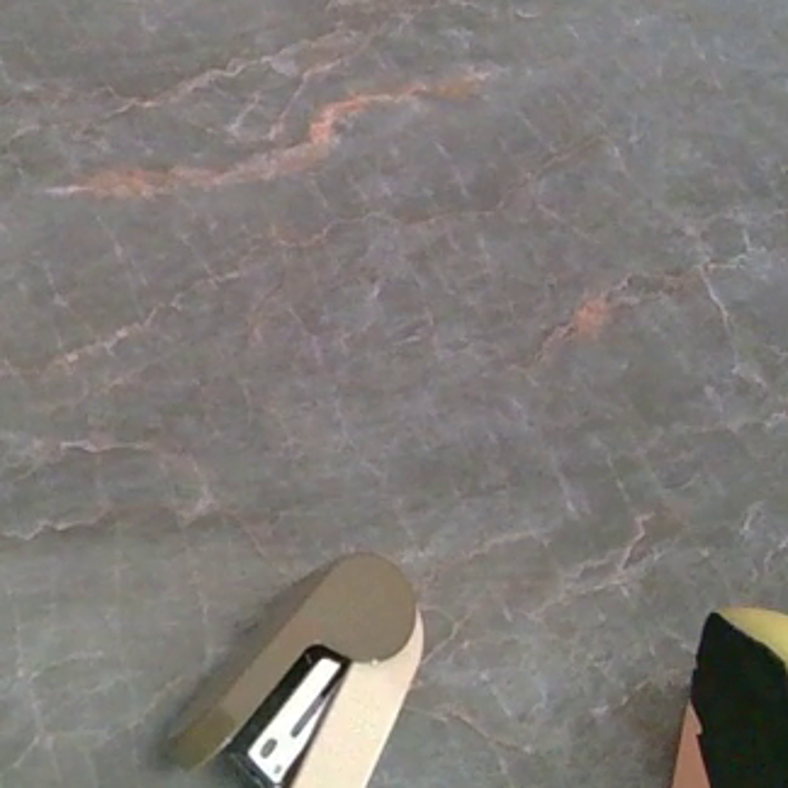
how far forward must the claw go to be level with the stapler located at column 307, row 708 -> 87 mm
